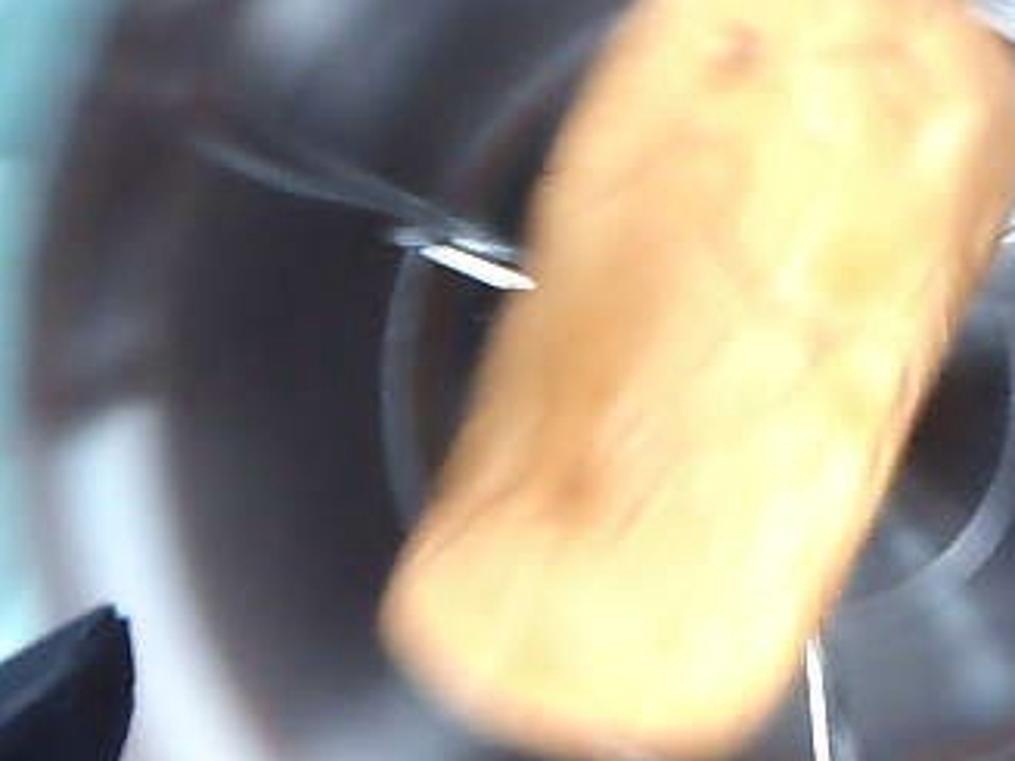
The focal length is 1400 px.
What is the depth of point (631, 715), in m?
0.132
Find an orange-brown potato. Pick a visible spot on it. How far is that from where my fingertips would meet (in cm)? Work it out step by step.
Where the fingertips would meet: pixel (628, 648), depth ≈ 12.3 cm
Orange-brown potato: pixel (703, 470), depth ≈ 13.4 cm
Ahead = object depth - fingertip depth = 13.4 - 12.3 = 1.1 cm
Right of the fingertips ≈ 0.7 cm
Down from the fingertips ≈ -1.4 cm
Straight-line distance = √(ahead² + right² + down²) = √(1.1² + 0.7² + (-1.4)²) = 1.9 cm
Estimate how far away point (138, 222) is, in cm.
16.3
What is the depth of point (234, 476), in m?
0.165
